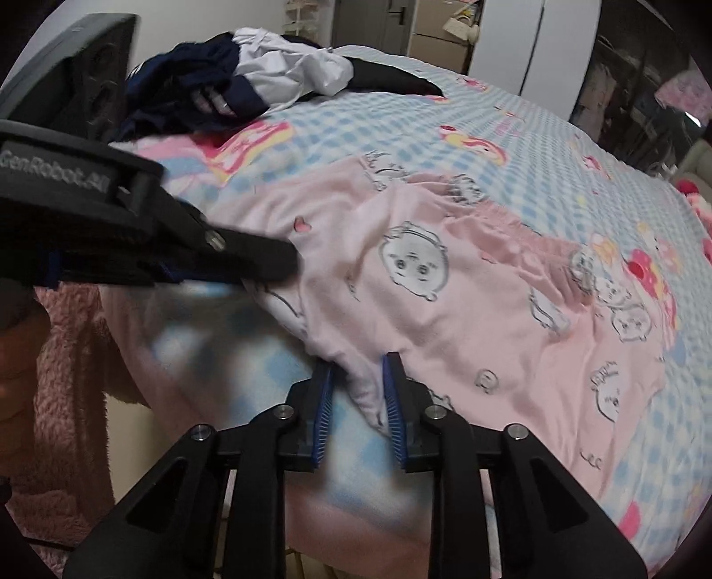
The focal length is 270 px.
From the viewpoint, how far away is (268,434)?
6.5 centimetres

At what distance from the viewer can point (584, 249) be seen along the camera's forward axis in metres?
0.133

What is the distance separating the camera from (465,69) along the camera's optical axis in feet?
4.619

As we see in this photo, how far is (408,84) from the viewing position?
502 millimetres

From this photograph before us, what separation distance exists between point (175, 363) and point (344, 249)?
10.0 centimetres

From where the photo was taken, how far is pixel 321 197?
0.155m

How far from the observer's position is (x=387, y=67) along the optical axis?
497 millimetres

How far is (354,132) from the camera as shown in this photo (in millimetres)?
265

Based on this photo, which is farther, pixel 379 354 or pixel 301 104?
pixel 301 104

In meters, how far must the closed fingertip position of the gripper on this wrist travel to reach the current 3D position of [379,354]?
0.022

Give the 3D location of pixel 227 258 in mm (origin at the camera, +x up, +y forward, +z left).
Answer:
(10, 87, 44)

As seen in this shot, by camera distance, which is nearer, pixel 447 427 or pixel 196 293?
pixel 447 427

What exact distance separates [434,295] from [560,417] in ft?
0.315

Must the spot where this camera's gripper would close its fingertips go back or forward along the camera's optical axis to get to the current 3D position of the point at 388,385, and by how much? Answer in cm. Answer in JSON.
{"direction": "back", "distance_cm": 3.3}

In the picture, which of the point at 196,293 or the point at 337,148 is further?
the point at 337,148

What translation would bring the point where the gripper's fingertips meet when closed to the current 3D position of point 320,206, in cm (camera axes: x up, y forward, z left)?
(8.2, 1.8, 2.0)

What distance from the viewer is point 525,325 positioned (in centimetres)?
12.5

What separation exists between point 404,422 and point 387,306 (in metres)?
0.059

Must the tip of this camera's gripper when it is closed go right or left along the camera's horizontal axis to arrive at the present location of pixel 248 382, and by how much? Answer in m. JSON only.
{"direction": "left", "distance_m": 0.047}

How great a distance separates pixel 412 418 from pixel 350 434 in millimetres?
38

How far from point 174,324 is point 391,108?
44.1 centimetres

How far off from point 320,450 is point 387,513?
0.052 meters

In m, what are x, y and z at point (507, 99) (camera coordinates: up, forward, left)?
(0.768, 0.782, -0.623)

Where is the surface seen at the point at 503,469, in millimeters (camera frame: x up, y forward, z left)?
(-50, 55, -41)

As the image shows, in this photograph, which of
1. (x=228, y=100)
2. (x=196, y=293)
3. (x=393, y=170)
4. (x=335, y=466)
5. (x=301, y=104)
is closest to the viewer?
(x=335, y=466)

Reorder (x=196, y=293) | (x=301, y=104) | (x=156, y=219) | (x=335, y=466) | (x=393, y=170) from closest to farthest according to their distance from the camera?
(x=156, y=219)
(x=335, y=466)
(x=196, y=293)
(x=393, y=170)
(x=301, y=104)

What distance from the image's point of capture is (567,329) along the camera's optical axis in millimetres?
126
